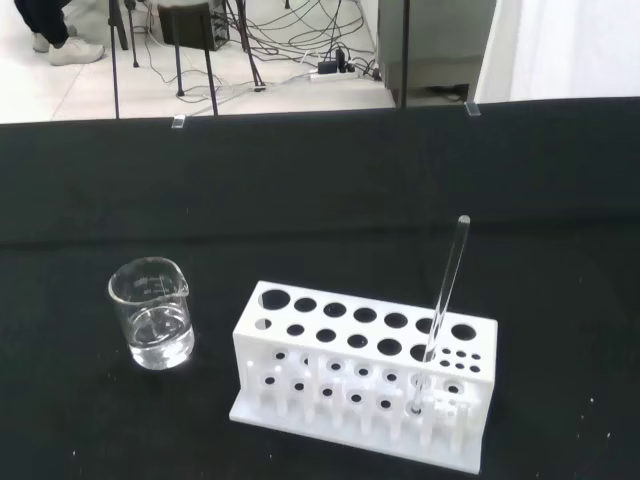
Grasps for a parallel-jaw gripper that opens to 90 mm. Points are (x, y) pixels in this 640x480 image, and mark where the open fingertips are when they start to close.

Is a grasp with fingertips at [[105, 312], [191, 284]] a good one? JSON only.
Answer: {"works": true}

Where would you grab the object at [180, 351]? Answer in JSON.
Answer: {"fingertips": [[103, 313], [196, 287]]}

